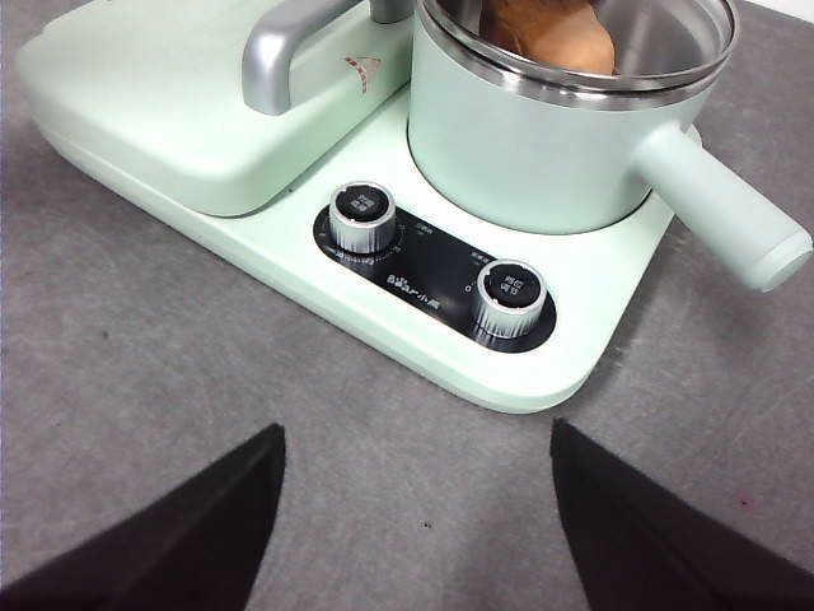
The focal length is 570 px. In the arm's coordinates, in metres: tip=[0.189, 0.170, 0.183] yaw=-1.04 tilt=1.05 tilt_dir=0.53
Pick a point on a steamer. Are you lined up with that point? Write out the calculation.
Steamer: pixel (536, 140)
Where the gripper would land if lowered straight down: (413, 610)
Gap right in the picture ≈ 0.054 m
Gap up in the picture ≈ 0.170 m
Picture right, in the arm's axes = (cos(yaw), sin(yaw)) = (cos(-1.04), sin(-1.04)) = (0.506, -0.862)
Picture up, in the arm's axes = (-sin(yaw), cos(yaw)) = (0.862, 0.506)
Move = gap right × picture right + gap up × picture up = 0.054 × (0.506, -0.862) + 0.170 × (0.862, 0.506) = (0.174, 0.039) m
New position = tip + move = (0.189, 0.170) + (0.174, 0.039) = (0.363, 0.209) m
Distance to move = √(0.174² + 0.039²) = 0.178 m
Lined up (within 0.02 m)? 0.178 ≥ 0.02, so no
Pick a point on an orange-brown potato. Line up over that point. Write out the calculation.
Orange-brown potato: pixel (546, 32)
Where the gripper would land if lowered straight down: (413, 610)
Gap right in the picture ≈ 0.063 m
Gap up in the picture ≈ 0.231 m
Picture right, in the arm's axes = (cos(yaw), sin(yaw)) = (cos(-1.04), sin(-1.04)) = (0.506, -0.862)
Picture up, in the arm's axes = (-sin(yaw), cos(yaw)) = (0.862, 0.506)
Move = gap right × picture right + gap up × picture up = 0.063 × (0.506, -0.862) + 0.231 × (0.862, 0.506) = (0.231, 0.063) m
New position = tip + move = (0.189, 0.170) + (0.231, 0.063) = (0.420, 0.233) m
Distance to move = √(0.231² + 0.063²) = 0.239 m
Lined up already (within 0.02 m)? 0.239 ≥ 0.02, so no
